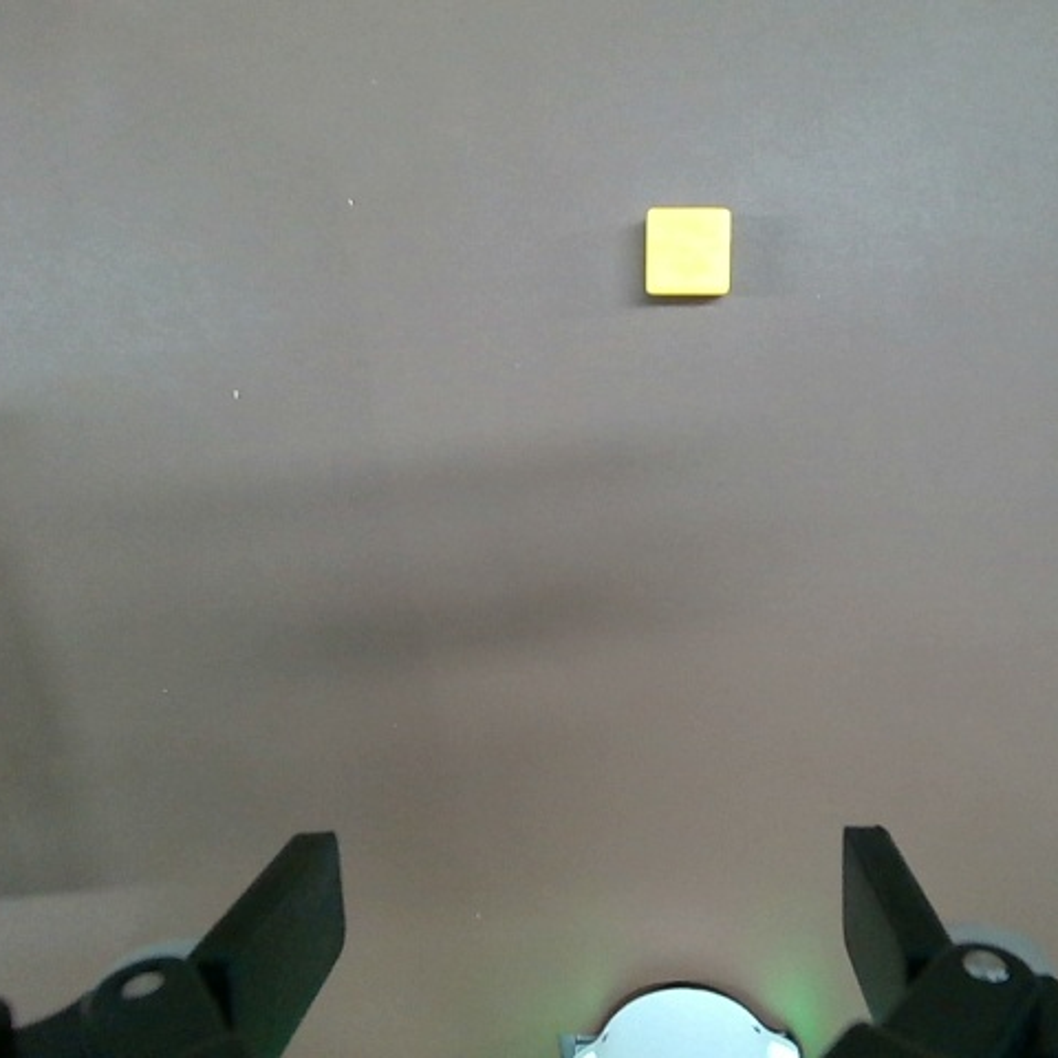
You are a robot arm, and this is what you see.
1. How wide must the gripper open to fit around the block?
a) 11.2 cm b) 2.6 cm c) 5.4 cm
c
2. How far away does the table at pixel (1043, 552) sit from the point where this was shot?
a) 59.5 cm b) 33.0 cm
a
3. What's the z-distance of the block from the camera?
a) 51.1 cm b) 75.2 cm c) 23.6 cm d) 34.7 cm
a
